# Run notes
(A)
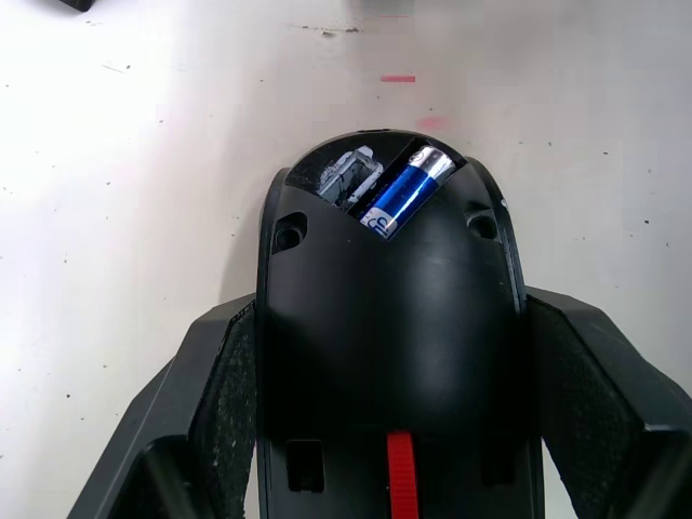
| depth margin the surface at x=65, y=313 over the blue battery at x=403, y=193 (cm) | 2.4 |
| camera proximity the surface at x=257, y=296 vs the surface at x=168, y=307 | surface at x=257, y=296 |
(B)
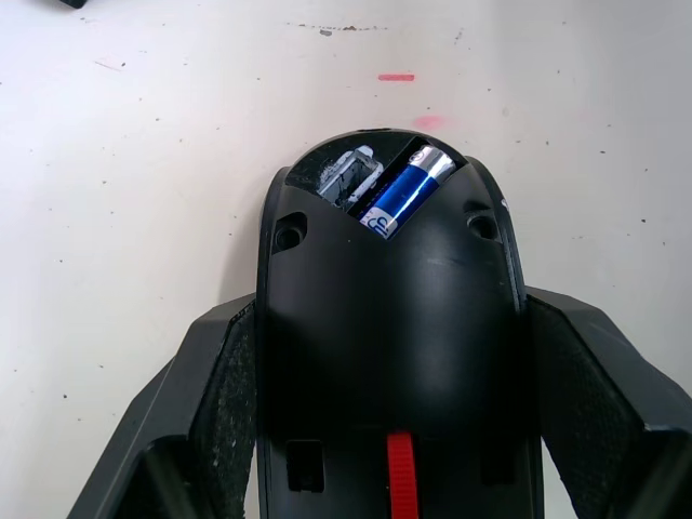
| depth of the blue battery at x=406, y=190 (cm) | 9.4 |
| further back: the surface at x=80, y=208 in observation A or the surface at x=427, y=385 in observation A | surface at x=80, y=208 in observation A |
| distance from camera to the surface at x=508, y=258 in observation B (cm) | 9.1 |
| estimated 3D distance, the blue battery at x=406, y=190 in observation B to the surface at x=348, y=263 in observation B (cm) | 2.1 |
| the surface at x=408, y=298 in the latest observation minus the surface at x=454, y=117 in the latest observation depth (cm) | -4.7 |
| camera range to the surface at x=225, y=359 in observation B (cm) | 6.7 |
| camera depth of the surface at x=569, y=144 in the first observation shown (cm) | 12.5 |
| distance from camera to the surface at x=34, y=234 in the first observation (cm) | 12.5 |
